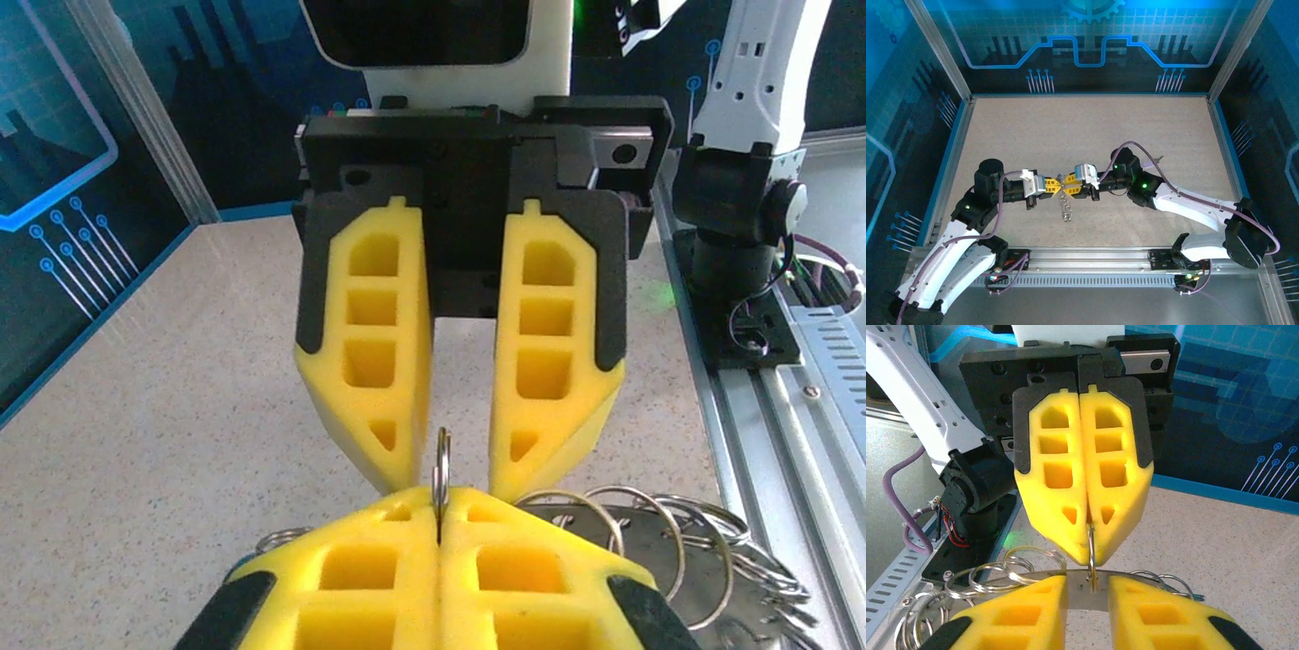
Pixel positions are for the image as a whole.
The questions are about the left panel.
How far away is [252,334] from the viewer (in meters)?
0.61

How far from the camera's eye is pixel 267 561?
6.6 cm

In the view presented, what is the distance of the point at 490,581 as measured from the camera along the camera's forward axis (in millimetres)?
71

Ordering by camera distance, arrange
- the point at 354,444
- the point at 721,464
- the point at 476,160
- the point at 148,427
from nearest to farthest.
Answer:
the point at 354,444
the point at 476,160
the point at 721,464
the point at 148,427

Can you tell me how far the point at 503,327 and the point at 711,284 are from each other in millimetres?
427

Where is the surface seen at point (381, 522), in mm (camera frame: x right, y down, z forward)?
(-7, 29, 77)

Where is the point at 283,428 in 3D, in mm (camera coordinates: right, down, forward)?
(-137, 96, 482)

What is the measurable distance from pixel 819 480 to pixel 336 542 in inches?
15.24

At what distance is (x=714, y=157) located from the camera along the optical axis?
39.5cm

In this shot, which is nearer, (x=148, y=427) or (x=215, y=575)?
(x=215, y=575)

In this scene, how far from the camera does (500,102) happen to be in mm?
140

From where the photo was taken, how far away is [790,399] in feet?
1.28

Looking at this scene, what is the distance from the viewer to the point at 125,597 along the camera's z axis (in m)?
0.39

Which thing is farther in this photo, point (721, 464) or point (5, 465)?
point (5, 465)

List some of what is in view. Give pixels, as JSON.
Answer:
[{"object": "thin silver keyring", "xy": [441, 468]}]

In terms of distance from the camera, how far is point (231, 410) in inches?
20.37

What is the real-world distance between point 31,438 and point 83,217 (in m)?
0.33

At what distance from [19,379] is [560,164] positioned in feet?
2.46
